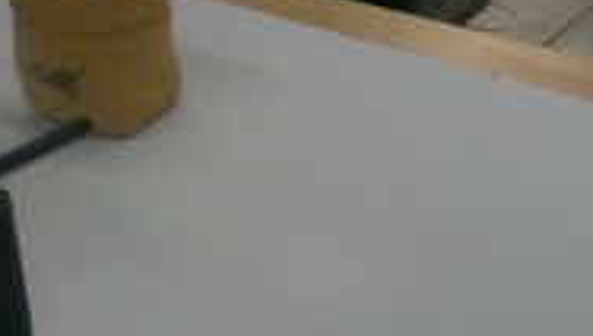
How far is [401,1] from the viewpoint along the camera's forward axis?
5.343 feet

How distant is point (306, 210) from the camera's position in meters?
0.308

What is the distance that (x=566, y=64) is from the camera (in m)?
0.469

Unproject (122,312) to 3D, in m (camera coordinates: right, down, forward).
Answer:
(-0.066, 0.055, 0.258)

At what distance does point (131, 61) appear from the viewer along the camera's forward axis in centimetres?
34.4

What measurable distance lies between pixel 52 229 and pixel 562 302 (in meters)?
0.214

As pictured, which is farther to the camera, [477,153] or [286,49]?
[286,49]

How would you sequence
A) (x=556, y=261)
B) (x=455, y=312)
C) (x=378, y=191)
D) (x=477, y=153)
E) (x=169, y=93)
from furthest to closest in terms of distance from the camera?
(x=169, y=93)
(x=477, y=153)
(x=378, y=191)
(x=556, y=261)
(x=455, y=312)

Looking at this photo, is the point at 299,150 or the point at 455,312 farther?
the point at 299,150

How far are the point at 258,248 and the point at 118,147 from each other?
11.0 centimetres

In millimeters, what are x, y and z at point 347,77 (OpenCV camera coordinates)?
(30, -53, 415)

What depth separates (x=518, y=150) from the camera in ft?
1.134

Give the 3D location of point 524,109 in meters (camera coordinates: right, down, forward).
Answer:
(0.124, -0.031, 0.379)

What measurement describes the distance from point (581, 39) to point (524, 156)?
2004 millimetres

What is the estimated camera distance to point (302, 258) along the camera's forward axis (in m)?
0.281

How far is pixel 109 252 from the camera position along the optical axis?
288mm

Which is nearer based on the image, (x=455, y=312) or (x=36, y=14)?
(x=455, y=312)

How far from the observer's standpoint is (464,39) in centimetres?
50.4

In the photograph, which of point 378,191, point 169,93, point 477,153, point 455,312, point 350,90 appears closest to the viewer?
point 455,312

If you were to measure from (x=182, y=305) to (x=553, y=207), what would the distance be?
0.551 feet

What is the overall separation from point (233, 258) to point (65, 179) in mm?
104

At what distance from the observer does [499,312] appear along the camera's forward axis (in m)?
0.254

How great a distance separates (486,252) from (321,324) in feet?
0.261
